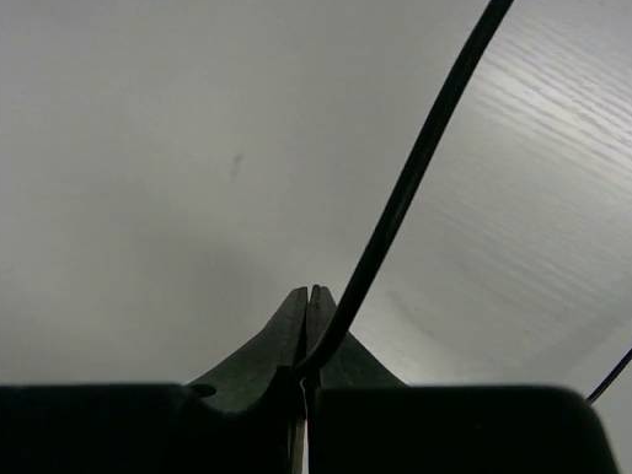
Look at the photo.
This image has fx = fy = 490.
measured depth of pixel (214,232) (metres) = 0.242
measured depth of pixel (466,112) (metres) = 0.214
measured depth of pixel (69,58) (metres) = 0.245
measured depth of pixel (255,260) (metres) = 0.240
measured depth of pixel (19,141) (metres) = 0.256
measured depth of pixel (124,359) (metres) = 0.260
